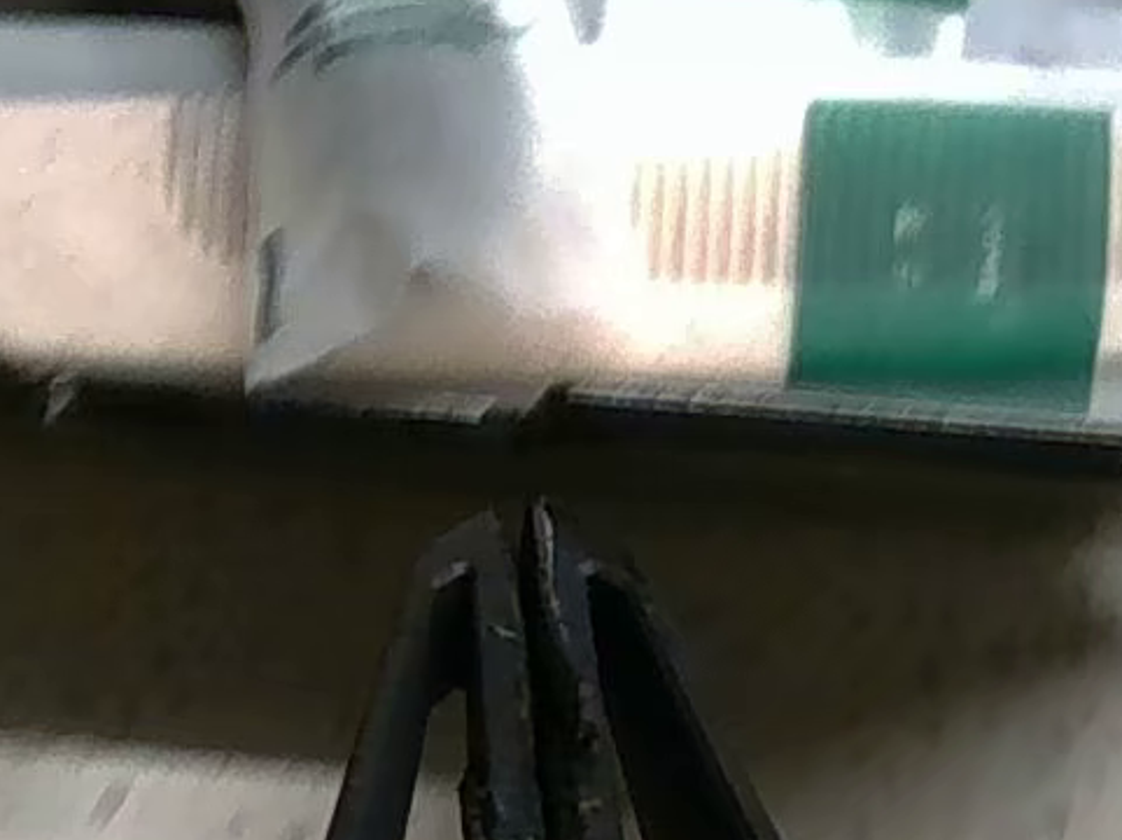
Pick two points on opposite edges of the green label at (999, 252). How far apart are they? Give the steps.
Physical span ~ 2.9 cm
Endpoints: (797, 240), (1109, 260)
Span in the image = sqrt((1109 - 797)**2 + (260 - 240)**2) = 313 px
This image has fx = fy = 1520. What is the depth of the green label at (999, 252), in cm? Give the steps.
Distance from the camera = focal length * physical span / span in the image = 1520 * 2.9 / 313 = 14.1 cm
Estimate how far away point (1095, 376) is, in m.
0.141
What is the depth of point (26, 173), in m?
0.153
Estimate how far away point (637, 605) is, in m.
0.116
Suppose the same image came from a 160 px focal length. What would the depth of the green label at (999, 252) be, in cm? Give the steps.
Distance from the camera = focal length * physical span / span in the image = 160 * 2.9 / 313 = 1.5 cm
